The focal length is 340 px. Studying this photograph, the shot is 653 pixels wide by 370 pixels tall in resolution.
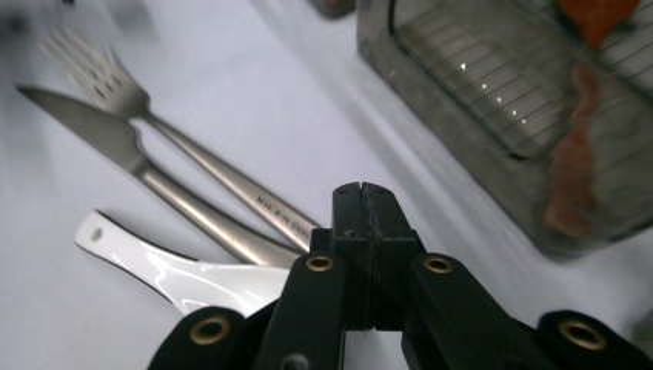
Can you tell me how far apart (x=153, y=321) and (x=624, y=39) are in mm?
268

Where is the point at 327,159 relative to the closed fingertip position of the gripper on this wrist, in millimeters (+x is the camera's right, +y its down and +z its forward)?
(-8, -19, 49)

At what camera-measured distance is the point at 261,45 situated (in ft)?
0.67

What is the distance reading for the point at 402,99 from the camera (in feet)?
0.57

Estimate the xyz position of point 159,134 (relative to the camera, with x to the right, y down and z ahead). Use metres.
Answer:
(-0.089, -0.027, 0.179)

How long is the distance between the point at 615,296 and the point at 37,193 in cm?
26.1

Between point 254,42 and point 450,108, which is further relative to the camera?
point 254,42

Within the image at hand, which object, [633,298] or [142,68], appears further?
[142,68]

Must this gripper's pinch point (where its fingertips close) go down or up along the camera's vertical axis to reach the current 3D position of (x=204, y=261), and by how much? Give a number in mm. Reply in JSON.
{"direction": "down", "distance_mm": 24}

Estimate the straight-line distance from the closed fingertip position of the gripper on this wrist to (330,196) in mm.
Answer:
41

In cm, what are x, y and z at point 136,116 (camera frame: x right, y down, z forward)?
(-10.5, -3.8, 18.5)

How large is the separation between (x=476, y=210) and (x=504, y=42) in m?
0.07

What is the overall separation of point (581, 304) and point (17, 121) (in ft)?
0.97

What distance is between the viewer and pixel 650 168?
80mm

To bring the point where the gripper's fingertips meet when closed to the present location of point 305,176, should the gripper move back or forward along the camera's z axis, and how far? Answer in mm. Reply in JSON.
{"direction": "forward", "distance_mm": 47}

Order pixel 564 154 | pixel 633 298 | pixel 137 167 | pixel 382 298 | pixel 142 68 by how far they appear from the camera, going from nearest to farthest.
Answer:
pixel 382 298
pixel 564 154
pixel 633 298
pixel 137 167
pixel 142 68

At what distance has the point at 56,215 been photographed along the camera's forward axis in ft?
0.54

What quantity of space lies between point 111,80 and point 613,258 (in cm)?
26.6

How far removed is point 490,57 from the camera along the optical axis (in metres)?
0.18

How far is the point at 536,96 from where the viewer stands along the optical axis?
0.545 feet

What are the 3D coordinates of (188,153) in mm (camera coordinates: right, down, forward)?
(-70, -16, 171)

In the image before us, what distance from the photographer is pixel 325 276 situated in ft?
0.21

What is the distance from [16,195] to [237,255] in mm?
127

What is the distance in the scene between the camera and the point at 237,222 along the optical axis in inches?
5.82

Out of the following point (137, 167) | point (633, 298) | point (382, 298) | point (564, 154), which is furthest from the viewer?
point (137, 167)

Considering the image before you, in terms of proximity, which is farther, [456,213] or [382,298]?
[456,213]

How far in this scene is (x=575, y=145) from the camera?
3.73 inches
